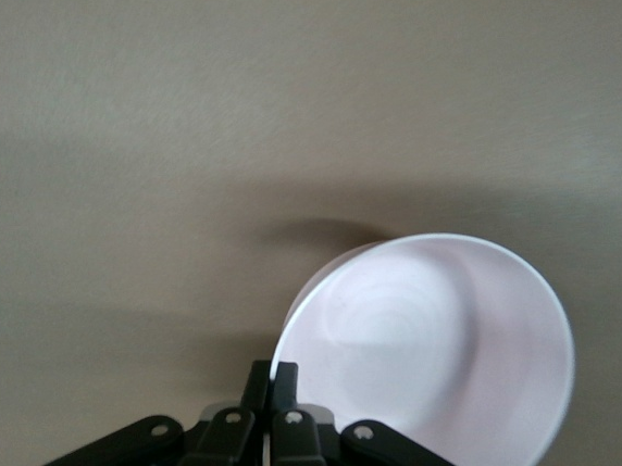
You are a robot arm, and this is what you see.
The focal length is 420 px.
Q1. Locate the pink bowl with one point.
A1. (x=438, y=350)

